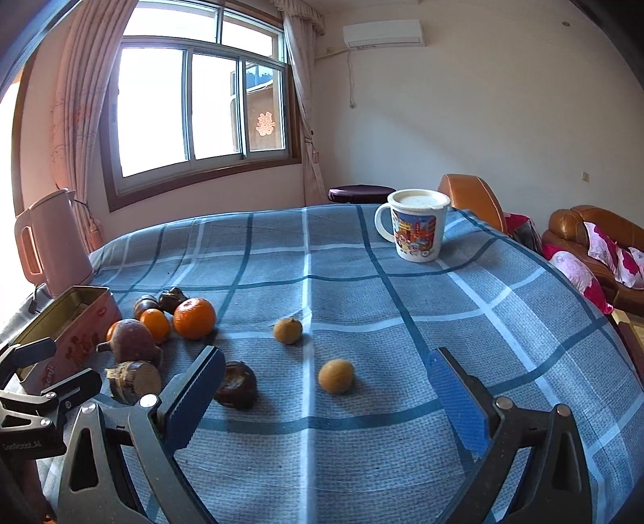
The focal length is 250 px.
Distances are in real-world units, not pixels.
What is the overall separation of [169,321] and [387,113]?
251.5 cm

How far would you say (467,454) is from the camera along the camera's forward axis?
11.2 cm

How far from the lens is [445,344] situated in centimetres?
21.0

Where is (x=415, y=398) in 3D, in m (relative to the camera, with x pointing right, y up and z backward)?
(0.070, -0.092, -0.164)

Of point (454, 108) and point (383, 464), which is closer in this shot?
point (383, 464)

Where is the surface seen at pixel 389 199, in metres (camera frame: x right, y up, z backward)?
(0.100, 0.120, -0.359)

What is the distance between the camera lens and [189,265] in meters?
0.394

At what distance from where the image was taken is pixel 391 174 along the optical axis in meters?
2.266

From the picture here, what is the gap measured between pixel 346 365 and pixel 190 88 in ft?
5.936

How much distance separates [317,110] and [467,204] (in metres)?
2.004

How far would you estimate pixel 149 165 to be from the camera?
1.076 metres

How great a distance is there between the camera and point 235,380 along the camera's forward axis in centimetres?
16.1

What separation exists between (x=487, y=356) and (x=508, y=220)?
1.540 metres

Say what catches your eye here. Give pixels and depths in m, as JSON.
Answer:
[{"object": "lidded picture mug", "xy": [416, 225], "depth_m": 0.333}, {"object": "stool", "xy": [360, 194], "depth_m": 1.926}]

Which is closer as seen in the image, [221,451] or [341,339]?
[221,451]

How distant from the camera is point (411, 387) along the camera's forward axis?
0.174 m

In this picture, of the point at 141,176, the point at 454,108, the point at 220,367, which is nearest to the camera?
the point at 220,367

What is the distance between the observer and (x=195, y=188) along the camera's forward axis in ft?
4.355
